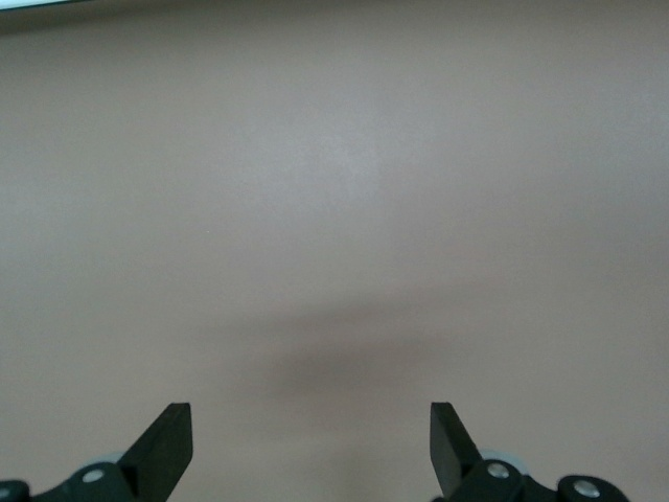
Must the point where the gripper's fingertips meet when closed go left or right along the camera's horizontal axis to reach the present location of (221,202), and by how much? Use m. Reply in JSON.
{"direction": "left", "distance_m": 0.167}

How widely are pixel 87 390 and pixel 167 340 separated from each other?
15.9 centimetres

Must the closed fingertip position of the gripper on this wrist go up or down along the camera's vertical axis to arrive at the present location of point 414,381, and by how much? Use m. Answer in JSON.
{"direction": "down", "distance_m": 0.137}

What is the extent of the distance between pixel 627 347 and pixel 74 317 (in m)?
0.875

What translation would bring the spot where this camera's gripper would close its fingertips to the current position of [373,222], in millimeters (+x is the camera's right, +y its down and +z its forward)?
(65, -113, 451)

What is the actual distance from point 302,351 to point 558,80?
1.841ft

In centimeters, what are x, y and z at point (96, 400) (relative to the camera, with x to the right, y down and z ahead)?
(-39.0, 23.3, 64.9)

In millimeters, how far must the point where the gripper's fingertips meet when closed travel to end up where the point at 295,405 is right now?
519

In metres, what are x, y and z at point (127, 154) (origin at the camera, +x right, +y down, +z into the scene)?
(-0.317, -0.153, 0.606)

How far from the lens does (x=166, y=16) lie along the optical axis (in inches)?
22.96

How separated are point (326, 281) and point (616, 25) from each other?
0.563 metres

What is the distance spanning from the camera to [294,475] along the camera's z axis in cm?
66.1

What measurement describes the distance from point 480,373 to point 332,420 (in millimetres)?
247

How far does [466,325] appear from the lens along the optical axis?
0.632m

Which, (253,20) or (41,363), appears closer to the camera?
(253,20)

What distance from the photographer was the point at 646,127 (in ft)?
1.958

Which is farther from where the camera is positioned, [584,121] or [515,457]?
[515,457]

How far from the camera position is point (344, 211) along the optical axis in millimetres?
614

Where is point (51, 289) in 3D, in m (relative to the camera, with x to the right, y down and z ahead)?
(-0.449, 0.053, 0.630)

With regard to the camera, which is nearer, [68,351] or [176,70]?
[176,70]

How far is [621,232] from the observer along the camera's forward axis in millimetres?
614

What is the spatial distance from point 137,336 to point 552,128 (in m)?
0.712

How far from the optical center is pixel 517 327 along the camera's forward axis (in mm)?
632

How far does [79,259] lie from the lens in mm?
625

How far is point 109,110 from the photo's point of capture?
0.599 m
